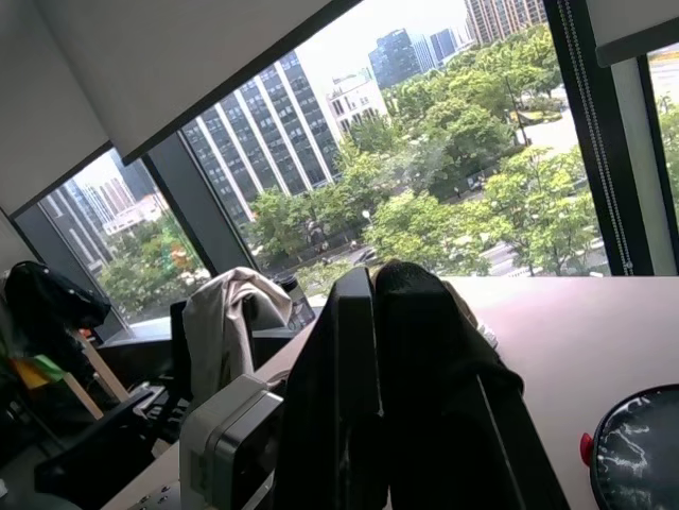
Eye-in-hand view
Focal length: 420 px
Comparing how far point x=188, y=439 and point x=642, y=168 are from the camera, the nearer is point x=188, y=439.
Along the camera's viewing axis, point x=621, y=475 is 32.2 centimetres out.
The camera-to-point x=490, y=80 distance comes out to 97.8 centimetres.
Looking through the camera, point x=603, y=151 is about 67.2 centimetres away.
